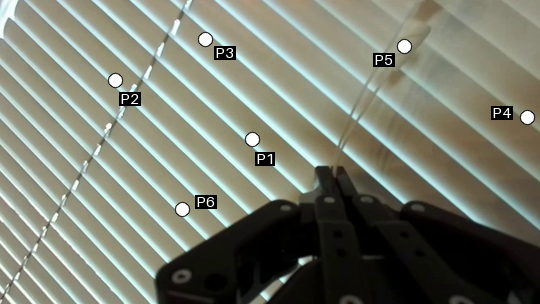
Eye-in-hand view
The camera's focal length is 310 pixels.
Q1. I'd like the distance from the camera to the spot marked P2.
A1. 23.7 centimetres

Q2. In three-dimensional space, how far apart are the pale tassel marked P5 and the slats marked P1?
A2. 10.9 centimetres

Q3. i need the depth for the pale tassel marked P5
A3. 17.9 centimetres

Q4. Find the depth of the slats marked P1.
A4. 21.2 centimetres

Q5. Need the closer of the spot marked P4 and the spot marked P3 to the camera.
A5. The spot marked P4

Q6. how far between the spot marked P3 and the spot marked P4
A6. 19.9 centimetres

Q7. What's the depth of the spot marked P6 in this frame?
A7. 23.2 centimetres

